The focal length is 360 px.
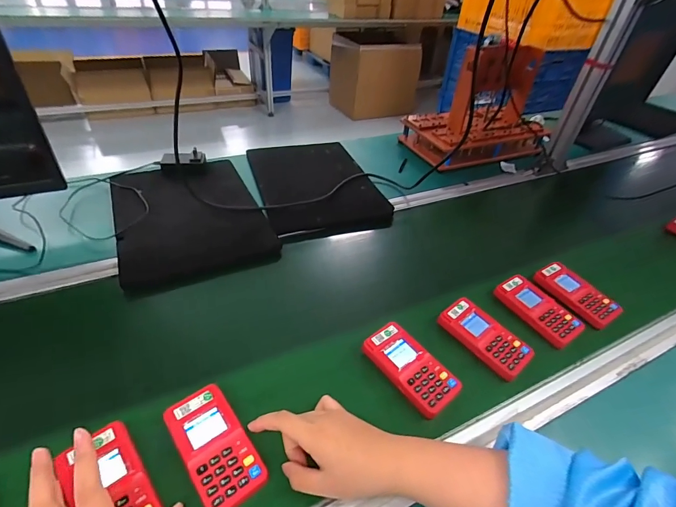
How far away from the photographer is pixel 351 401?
1.432 feet

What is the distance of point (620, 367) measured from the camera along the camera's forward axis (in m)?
0.503

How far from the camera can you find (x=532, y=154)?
3.177ft

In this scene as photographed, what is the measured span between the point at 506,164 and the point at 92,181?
0.961 metres

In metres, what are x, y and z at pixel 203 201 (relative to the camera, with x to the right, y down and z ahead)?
(-0.247, -0.096, 0.670)

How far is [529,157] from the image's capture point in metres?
0.973

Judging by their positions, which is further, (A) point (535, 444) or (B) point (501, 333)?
(B) point (501, 333)

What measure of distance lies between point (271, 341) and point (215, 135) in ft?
8.427

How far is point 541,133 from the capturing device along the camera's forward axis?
0.998 meters

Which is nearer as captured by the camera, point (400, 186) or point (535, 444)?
point (535, 444)

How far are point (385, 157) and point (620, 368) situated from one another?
2.216 ft

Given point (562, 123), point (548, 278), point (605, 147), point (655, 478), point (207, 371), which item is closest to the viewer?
point (655, 478)

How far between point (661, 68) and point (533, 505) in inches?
57.72

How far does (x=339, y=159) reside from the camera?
2.934ft

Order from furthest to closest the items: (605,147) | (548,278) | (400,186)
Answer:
(605,147) > (400,186) > (548,278)

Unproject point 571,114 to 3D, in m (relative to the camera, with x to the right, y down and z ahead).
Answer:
(0.564, -0.334, 0.880)

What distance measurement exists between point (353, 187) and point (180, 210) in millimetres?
358

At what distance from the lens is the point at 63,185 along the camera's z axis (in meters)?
0.594

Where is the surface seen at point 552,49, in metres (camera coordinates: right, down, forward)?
(1.256, -1.193, 2.135)

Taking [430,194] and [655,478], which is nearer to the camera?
[655,478]

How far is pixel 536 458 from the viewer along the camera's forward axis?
331 millimetres

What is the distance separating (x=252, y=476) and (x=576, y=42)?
2.598 m

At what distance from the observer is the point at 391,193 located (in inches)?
31.18
